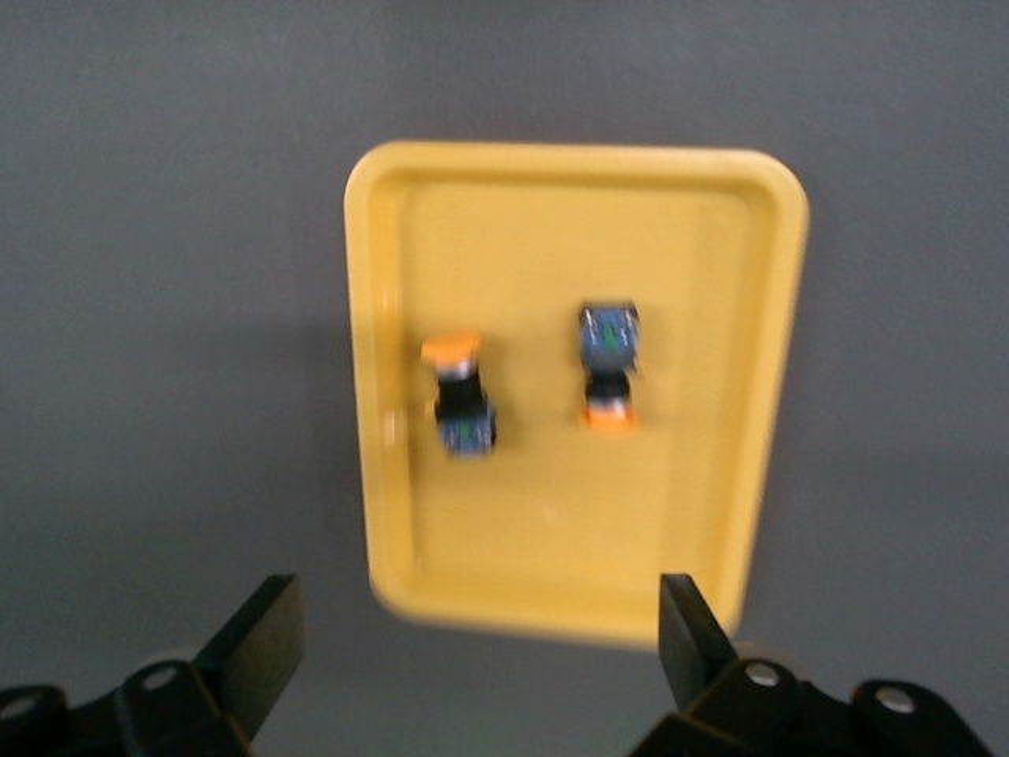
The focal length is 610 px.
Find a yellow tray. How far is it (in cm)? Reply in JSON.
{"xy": [552, 535], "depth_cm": 45.4}
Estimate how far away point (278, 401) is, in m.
0.452
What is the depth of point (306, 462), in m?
0.465
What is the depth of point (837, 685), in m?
0.459
